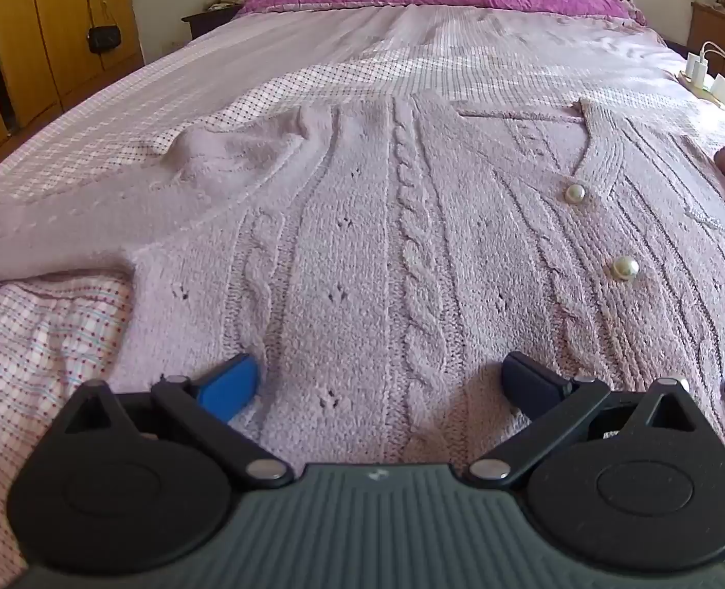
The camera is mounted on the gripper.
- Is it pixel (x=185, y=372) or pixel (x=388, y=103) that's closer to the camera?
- Pixel (x=185, y=372) is nearer the lens.
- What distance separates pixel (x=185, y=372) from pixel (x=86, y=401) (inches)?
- I'd say 2.7 inches.
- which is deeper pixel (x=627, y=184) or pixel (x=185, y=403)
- That's pixel (x=627, y=184).
